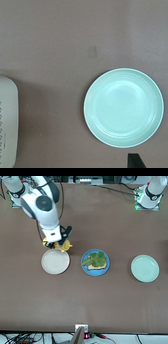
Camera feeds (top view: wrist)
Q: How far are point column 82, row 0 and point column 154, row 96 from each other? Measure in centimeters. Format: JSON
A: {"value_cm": 30.3}
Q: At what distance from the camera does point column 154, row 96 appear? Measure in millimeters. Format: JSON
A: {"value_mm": 552}
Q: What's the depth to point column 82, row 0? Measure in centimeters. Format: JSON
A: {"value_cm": 54.1}
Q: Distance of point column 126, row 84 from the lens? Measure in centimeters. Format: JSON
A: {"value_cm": 55.4}
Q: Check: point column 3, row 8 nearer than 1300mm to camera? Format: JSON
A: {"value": true}
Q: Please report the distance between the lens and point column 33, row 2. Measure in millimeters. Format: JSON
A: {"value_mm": 536}
